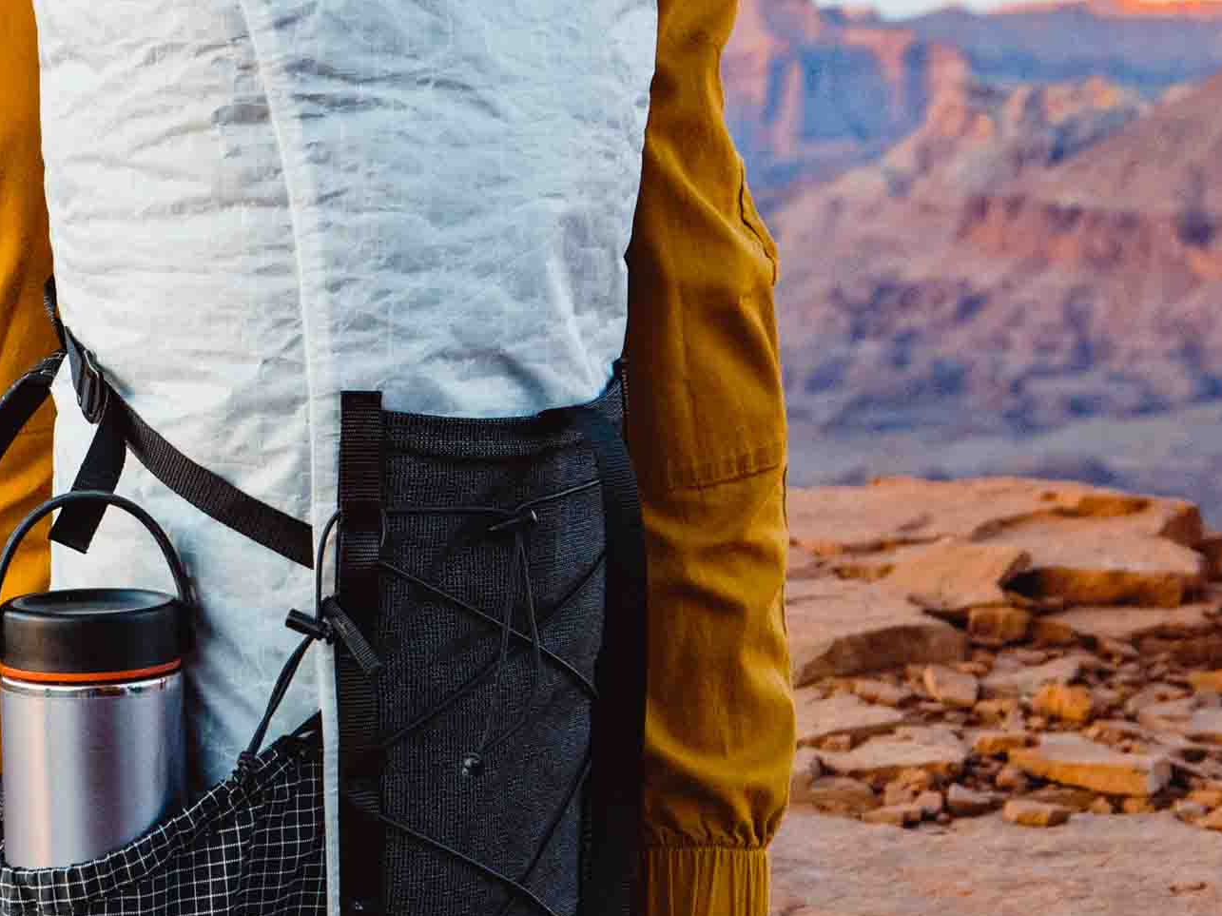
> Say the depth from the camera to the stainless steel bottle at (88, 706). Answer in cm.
about 144.5 centimetres
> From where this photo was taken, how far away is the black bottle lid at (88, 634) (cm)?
about 144.5 centimetres
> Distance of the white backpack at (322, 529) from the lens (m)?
about 1.472 metres
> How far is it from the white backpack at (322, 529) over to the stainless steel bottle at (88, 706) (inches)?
about 4.8 inches
